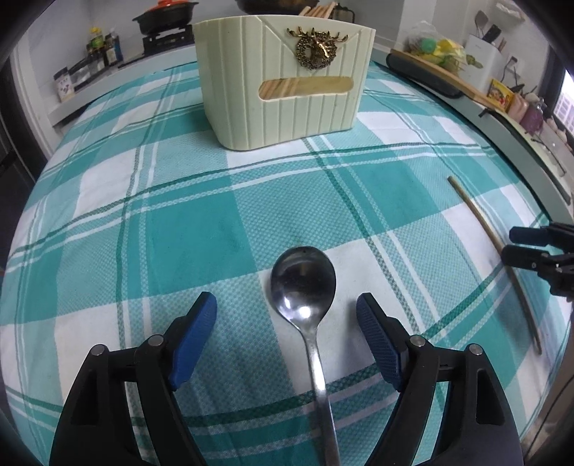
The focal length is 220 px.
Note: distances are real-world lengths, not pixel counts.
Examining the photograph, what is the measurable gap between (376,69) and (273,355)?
0.677 m

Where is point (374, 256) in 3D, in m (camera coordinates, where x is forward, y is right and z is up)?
(0.136, 0.058, -0.012)

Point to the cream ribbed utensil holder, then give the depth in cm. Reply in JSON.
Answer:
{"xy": [283, 89], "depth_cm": 15.1}

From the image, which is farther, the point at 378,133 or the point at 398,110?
the point at 398,110

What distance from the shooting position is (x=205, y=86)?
172 millimetres

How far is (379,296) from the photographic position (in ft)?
0.394

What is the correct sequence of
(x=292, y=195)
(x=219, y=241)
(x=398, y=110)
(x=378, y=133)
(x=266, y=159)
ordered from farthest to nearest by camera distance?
(x=398, y=110)
(x=378, y=133)
(x=266, y=159)
(x=292, y=195)
(x=219, y=241)

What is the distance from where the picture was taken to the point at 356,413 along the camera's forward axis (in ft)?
0.278

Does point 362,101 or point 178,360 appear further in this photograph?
point 362,101

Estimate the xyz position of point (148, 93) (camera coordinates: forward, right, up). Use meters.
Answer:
(0.304, -0.267, 0.282)

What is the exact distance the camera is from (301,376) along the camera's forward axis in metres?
0.097

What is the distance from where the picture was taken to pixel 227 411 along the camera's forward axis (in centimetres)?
8.4

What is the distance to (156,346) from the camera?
0.066 m

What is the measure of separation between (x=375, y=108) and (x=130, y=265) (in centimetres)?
34.8

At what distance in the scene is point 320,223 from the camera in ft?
0.486

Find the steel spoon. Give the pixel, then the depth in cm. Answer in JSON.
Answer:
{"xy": [305, 286], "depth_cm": 11.6}

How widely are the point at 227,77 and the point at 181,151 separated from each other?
9.2 cm

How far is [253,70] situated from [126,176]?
154 mm

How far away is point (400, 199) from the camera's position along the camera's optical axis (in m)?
0.167
